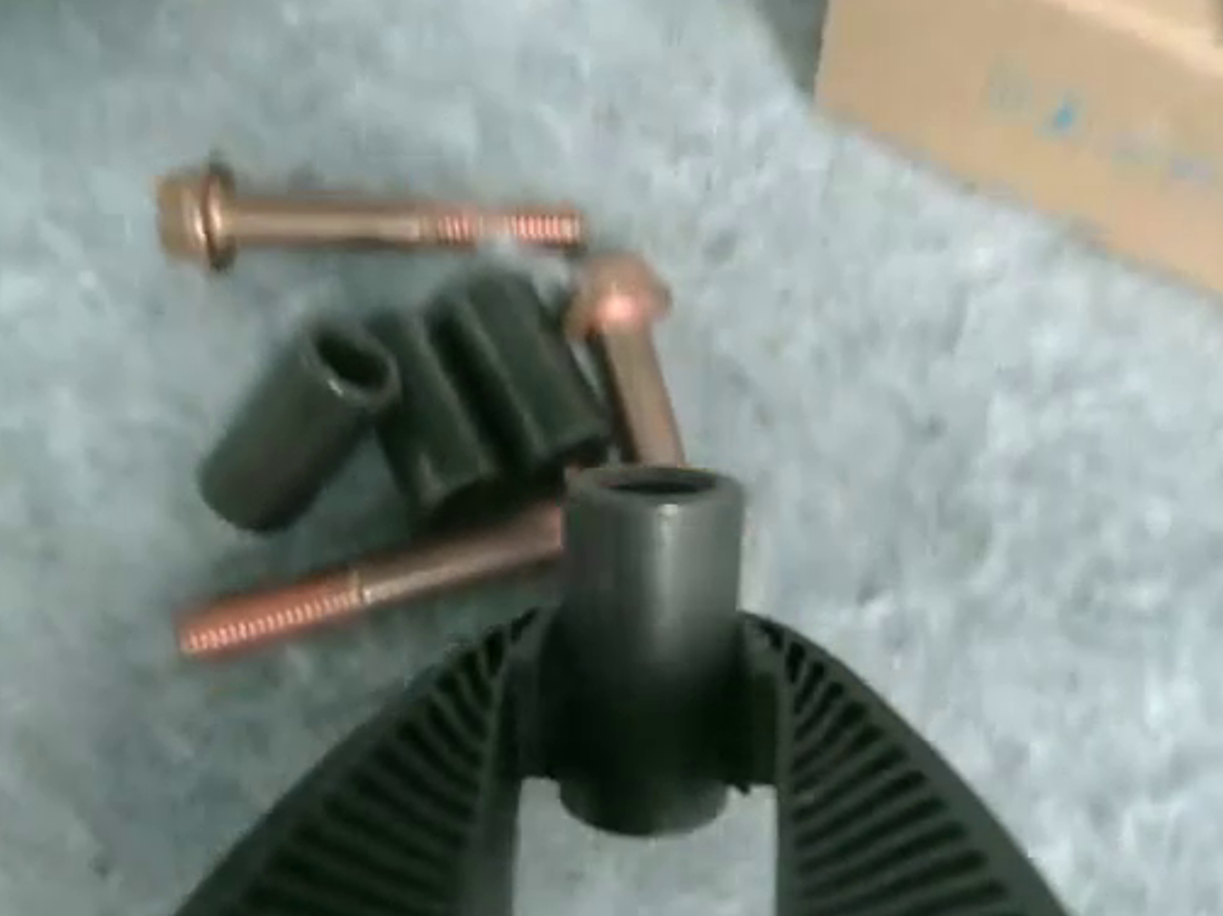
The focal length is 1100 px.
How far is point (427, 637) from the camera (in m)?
0.179
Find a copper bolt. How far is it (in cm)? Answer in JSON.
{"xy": [203, 220], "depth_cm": 19.1}
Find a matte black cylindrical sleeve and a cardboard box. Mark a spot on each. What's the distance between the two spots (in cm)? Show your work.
Matte black cylindrical sleeve: pixel (322, 393), depth ~ 16.3 cm
Cardboard box: pixel (1031, 25), depth ~ 17.5 cm
Gap in the image plane ~ 12.3 cm
Depth gap = 17.5 - 16.3 = 1.2 cm
Straight-line distance = sqrt(gap in the image plane**2 + depth gap**2) = sqrt(12.3**2 + 1.2**2) = 12.4 cm
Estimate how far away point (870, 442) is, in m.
0.193
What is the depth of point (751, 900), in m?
0.165
